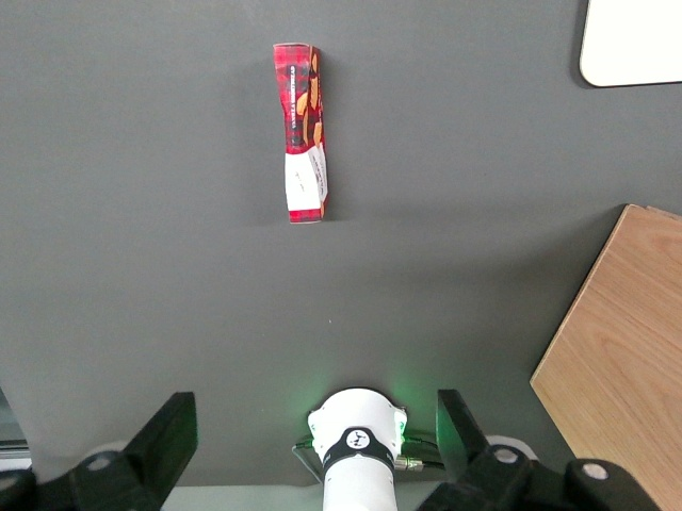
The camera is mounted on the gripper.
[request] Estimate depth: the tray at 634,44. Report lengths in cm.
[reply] 53.7
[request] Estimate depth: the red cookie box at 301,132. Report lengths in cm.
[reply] 49.1
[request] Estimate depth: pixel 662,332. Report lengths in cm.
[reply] 49.8
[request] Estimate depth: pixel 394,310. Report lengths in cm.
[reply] 70.5
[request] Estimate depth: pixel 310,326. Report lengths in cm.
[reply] 72.0
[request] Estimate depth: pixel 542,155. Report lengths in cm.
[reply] 59.9
